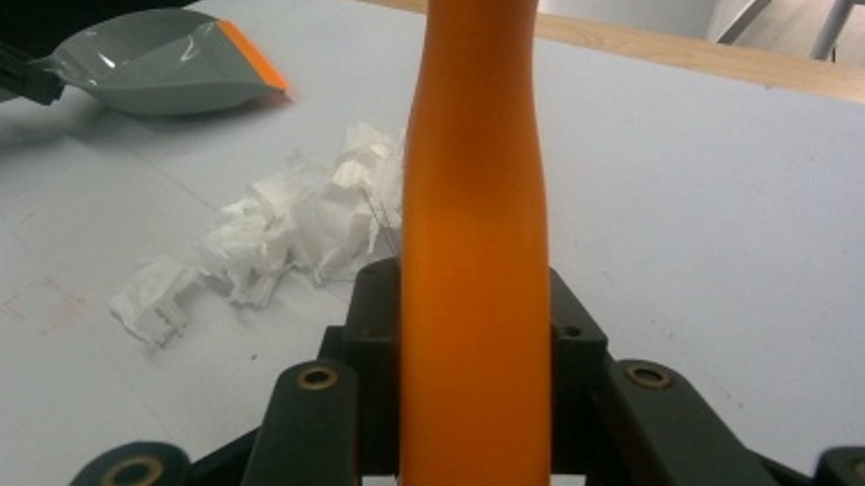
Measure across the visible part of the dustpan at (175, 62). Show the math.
True size ~ 15.7 cm
Opposite edges: (54, 71), (262, 56)
Size in the image = sqrt((262 - 54)**2 + (71 - 56)**2) = 209 px
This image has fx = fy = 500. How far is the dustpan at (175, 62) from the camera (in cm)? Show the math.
Distance = focal length * true size / size in the image = 500 * 15.7 / 209 = 37.6 cm
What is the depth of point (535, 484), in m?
0.067
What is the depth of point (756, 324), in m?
0.205
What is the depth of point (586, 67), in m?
0.372
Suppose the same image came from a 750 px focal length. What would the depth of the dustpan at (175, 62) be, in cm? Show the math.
Distance = focal length * true size / size in the image = 750 * 15.7 / 209 = 56.3 cm
